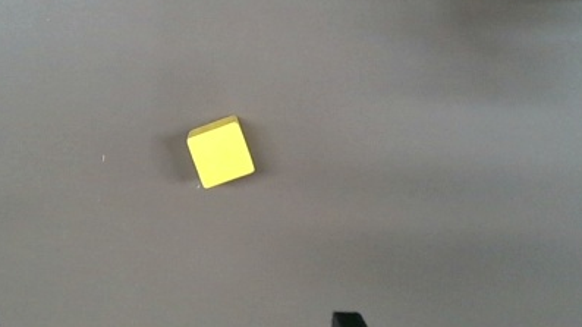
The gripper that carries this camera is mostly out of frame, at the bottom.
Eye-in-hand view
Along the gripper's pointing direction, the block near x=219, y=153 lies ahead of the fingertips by 35 cm.
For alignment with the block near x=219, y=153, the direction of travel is right.
